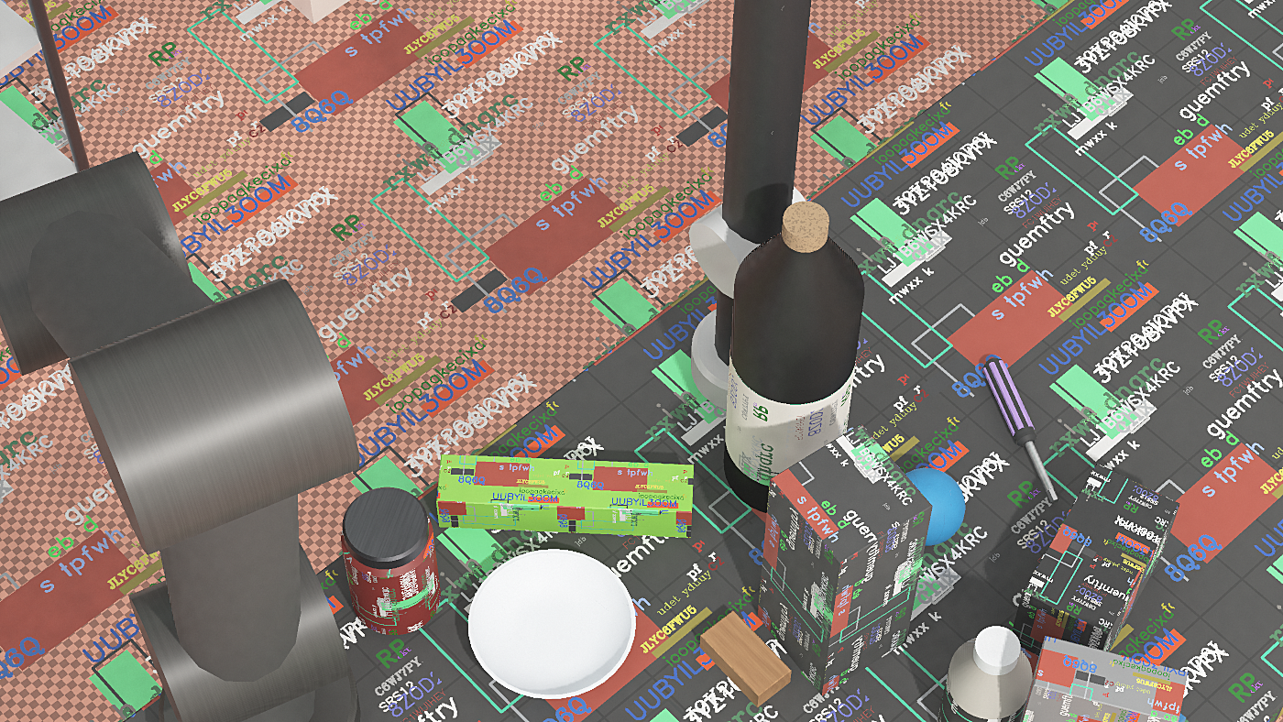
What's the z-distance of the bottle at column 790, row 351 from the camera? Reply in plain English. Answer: Along the camera's viewing axis, the bottle at column 790, row 351 is 1.77 m out.
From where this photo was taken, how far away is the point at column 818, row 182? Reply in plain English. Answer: The estimated depth of the point at column 818, row 182 from the camera is 3.27 m.
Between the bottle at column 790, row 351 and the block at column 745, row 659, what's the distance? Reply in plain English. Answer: The distance of the bottle at column 790, row 351 from the block at column 745, row 659 is about 0.24 m.
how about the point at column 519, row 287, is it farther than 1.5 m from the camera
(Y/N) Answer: Y
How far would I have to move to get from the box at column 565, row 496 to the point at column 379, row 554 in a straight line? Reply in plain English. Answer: The direct distance between the box at column 565, row 496 and the point at column 379, row 554 works out to 0.17 m.
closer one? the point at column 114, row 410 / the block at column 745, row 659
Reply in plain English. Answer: Looking at the point at column 114, row 410 and the block at column 745, row 659, what sits nearer the lens is the point at column 114, row 410.
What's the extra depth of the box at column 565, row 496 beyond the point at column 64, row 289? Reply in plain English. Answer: Behind the point at column 64, row 289, at a greater camera distance, sits the box at column 565, row 496, by 0.44 m.
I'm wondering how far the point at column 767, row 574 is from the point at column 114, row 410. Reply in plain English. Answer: The distance separating the point at column 114, row 410 and the point at column 767, row 574 is roughly 0.68 m.
